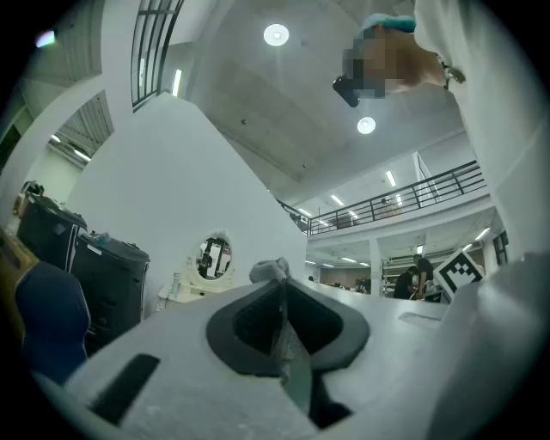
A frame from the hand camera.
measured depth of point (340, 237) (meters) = 3.8
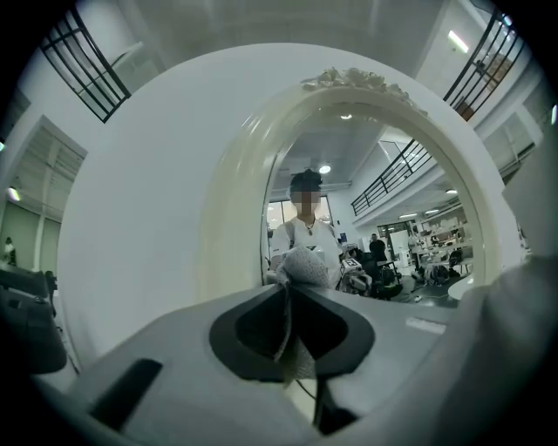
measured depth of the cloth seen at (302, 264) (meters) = 0.1
